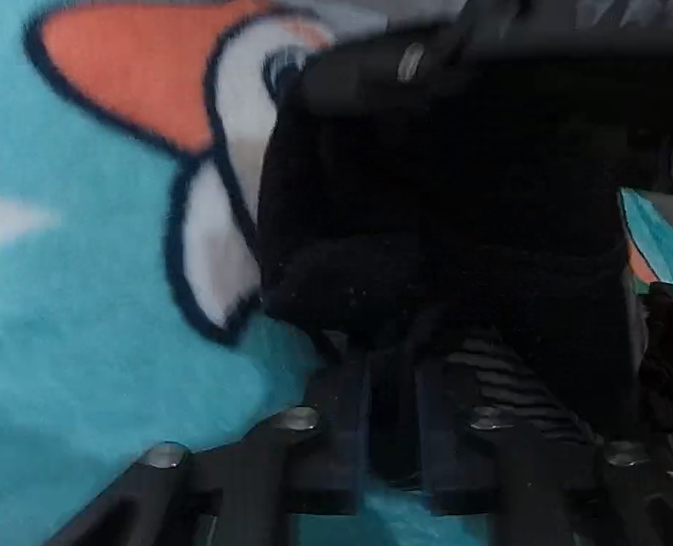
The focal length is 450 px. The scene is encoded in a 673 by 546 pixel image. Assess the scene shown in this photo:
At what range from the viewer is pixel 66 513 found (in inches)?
3.10

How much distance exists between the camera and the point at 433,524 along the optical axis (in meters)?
0.123

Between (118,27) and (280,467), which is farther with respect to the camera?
(118,27)

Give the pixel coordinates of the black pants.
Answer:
[440, 236]

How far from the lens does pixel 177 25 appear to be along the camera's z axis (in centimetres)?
17.6

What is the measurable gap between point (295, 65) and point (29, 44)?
0.135 m

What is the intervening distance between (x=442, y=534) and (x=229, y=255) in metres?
0.113

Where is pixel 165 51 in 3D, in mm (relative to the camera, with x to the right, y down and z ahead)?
(-76, -91, 163)

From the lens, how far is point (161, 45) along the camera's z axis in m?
0.163

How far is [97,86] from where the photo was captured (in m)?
0.134

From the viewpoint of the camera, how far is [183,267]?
127mm

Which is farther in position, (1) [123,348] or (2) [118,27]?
(2) [118,27]

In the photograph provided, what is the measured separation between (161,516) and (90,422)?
4.5cm

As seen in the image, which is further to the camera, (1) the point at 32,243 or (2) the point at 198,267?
(2) the point at 198,267

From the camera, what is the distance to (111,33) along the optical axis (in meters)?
0.149

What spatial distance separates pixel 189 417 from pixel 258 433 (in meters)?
0.037

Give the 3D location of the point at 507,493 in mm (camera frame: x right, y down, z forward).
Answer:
(25, 35, 59)

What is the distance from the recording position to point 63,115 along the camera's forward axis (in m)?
0.122
